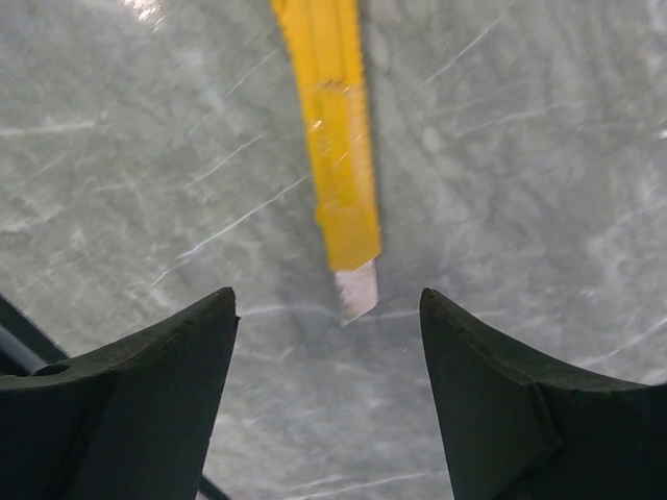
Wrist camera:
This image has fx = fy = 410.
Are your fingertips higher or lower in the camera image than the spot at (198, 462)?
higher

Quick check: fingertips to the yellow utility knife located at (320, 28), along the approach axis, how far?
about 0.053 m

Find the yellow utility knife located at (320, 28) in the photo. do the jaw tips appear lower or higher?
lower

